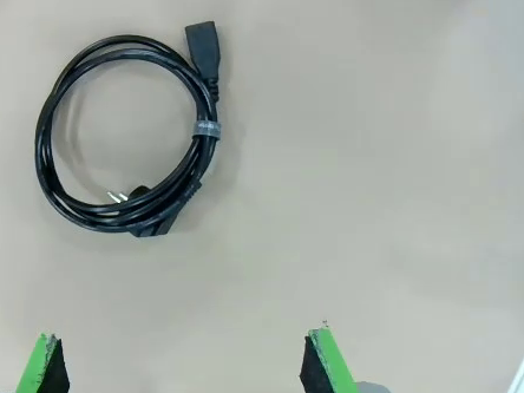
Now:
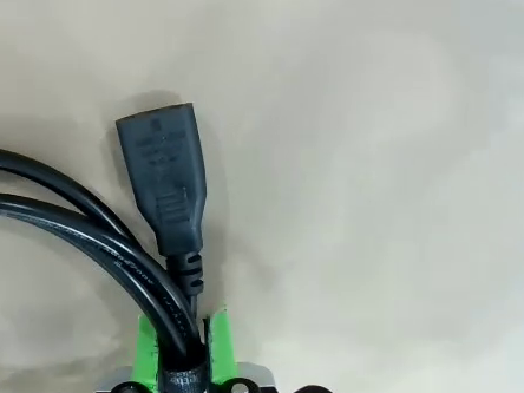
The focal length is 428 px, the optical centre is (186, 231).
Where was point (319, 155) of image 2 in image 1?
[267, 56]
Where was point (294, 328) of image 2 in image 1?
[255, 145]
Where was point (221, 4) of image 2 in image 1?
out of view
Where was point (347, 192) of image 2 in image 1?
[281, 75]
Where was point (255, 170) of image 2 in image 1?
[239, 60]
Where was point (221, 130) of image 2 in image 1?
[226, 42]
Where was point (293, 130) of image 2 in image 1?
[256, 45]
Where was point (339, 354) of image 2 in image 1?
[282, 171]
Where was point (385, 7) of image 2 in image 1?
out of view
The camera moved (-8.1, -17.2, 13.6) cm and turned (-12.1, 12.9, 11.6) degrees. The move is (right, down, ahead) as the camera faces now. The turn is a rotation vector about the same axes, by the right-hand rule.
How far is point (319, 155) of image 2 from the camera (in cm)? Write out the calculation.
In image 1: (267, 56)
Lens distortion: too large to triangulate
Depth by eye: about 13.6 cm
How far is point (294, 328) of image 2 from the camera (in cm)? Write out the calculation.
In image 1: (255, 145)
Lens distortion: small
Without the rotation = (255, 145) rotated by (12.1, -12.9, -11.6) degrees = (130, 43)
Parallax in y = 43 - 328 = -285 px
Pixels from centre = 43 - 231 = -188 px
Depth = (focal length * move down - pixels from centre * move ahead) / parallax = (428 * (-17.2) - (-188) * 13.6) / (-285) = (-7361.6 - (-2556.8)) / (-285) = -4804.8 / (-285) = 16.9 cm
